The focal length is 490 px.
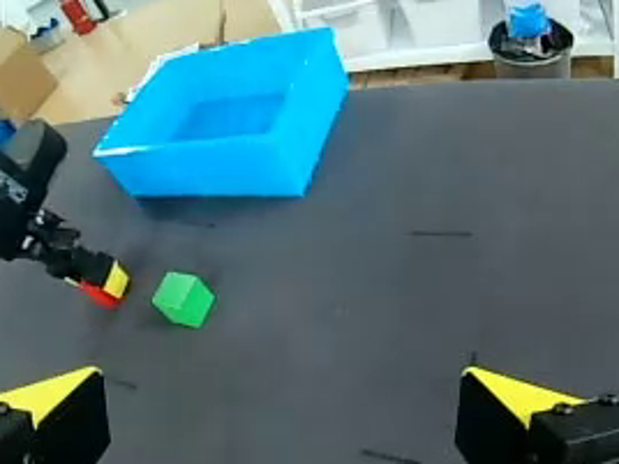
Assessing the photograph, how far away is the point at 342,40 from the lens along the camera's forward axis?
1597 mm

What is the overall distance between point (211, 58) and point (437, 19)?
1123mm

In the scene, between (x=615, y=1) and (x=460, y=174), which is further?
(x=615, y=1)

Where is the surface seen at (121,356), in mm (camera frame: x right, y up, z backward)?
(-155, -105, -375)

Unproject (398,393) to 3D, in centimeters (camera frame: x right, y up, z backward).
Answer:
(5.3, -9.7, -27.7)

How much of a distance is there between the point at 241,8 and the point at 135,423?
2.78m

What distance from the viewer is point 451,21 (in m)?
1.39

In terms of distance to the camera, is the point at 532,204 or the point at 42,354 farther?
the point at 42,354

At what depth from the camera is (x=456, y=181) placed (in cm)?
36.5

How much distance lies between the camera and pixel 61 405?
0.277 feet

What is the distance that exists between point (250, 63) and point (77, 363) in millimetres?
356

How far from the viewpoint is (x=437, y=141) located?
15.74 inches

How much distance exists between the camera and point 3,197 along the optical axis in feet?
0.96

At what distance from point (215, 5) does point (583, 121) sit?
3.00m

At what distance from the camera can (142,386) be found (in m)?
0.35

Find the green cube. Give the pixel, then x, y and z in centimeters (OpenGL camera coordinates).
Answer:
(183, 296), at (-9.3, -4.9, -35.3)

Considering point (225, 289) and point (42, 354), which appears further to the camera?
point (42, 354)

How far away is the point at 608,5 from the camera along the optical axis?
1.20m
